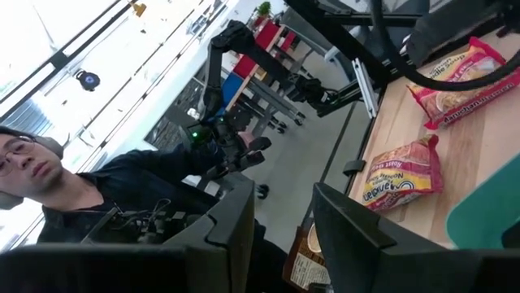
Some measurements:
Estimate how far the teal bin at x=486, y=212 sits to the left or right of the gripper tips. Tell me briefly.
0.227 m to the right, more or less.
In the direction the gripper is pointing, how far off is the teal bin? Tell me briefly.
0.138 m in the pointing direction.
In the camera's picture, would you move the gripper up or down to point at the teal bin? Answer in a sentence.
Shift down.
